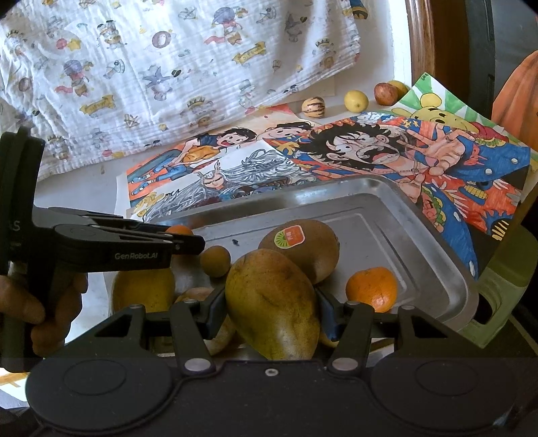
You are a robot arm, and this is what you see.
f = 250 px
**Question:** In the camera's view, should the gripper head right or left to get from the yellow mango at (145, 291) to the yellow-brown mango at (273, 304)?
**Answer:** right

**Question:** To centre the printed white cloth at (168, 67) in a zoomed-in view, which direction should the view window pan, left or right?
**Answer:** left

